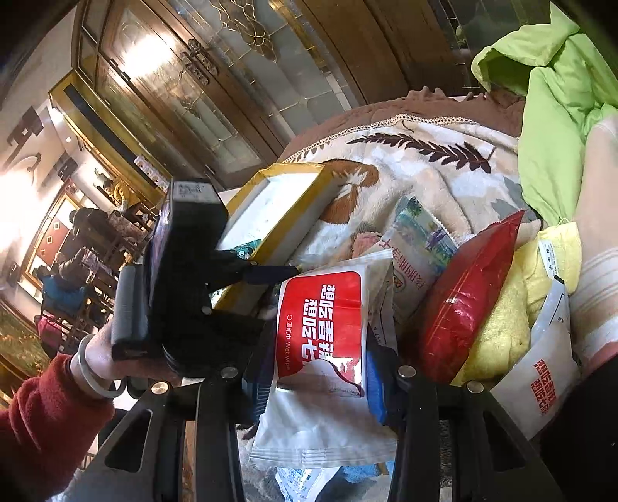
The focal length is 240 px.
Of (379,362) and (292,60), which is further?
(292,60)

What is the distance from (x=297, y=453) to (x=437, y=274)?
161mm

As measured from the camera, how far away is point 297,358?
0.333ft

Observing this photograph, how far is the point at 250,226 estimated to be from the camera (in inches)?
14.76

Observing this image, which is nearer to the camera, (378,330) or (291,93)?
(378,330)

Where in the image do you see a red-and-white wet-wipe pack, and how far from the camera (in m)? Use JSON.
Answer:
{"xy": [320, 331], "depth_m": 0.102}

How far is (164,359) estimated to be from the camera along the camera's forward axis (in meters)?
0.120

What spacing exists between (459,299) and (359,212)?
0.527 ft

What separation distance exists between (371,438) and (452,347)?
0.062 metres

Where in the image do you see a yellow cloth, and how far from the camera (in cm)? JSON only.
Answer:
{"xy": [502, 328], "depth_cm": 10.2}

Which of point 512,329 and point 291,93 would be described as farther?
point 291,93

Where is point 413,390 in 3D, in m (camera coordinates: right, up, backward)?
(0.032, -0.041, -0.065)

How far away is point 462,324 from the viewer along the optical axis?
4.15 inches

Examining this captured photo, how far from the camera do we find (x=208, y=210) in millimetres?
97

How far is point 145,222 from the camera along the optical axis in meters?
2.920

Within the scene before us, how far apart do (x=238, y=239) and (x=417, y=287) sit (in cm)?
29.1

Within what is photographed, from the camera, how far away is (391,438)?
7.9 cm

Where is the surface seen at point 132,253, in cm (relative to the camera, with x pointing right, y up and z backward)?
(-255.5, 14.8, -262.6)

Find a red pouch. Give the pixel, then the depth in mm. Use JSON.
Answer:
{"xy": [463, 293], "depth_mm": 112}

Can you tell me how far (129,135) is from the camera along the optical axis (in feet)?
5.454

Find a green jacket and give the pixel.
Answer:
(556,115)
